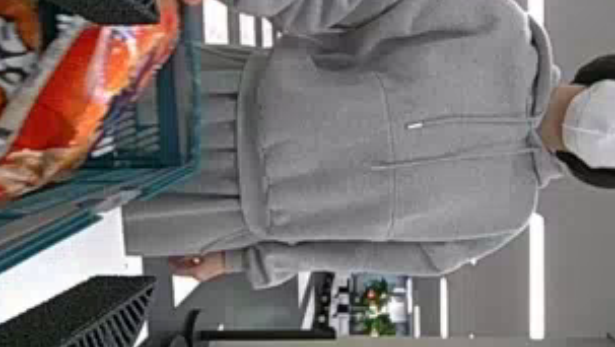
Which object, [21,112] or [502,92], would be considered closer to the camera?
[21,112]

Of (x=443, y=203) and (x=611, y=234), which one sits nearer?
(x=443, y=203)

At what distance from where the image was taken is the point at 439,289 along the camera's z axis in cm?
823.0

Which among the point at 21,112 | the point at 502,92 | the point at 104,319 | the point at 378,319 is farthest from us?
the point at 378,319

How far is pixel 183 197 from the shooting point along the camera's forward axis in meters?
0.76

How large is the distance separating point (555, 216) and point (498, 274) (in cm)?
172.6

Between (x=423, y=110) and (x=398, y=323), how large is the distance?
8.29 m

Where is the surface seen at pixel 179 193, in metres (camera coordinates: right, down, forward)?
(-0.216, 0.034, 0.756)

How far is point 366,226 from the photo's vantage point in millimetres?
718

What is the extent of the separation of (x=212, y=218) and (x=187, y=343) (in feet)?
7.19

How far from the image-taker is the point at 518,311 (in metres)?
4.58

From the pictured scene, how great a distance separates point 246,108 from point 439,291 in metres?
8.26

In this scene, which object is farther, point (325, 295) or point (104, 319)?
point (325, 295)

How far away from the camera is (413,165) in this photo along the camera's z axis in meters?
0.70

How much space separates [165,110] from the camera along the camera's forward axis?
47.5 centimetres

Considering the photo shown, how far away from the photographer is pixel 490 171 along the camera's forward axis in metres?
0.72

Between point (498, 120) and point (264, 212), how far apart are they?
16.10 inches

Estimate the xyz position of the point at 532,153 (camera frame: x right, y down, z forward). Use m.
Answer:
(0.379, -0.034, 0.724)

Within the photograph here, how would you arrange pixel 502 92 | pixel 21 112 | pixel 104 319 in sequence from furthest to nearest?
pixel 502 92 > pixel 21 112 > pixel 104 319

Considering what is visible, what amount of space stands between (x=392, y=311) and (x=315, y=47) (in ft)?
26.69

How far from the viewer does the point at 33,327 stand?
0.548 feet

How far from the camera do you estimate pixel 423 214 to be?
71.3 cm

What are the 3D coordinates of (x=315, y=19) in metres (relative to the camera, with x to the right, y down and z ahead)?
(0.013, -0.236, 0.659)
